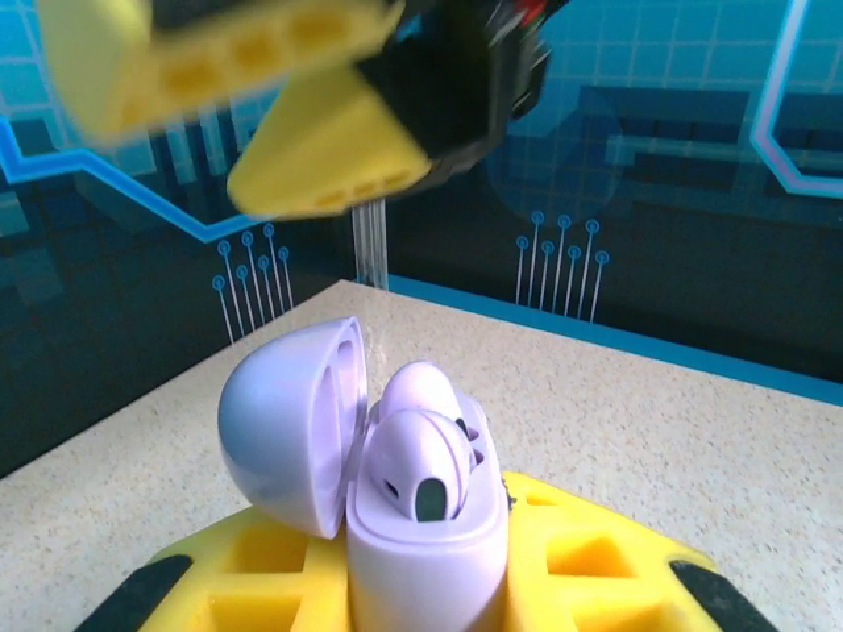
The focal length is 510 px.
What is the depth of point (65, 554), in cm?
39.0
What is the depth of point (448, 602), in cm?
5.7
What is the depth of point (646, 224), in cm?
62.0
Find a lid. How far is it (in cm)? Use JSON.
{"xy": [294, 402], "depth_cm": 6.1}
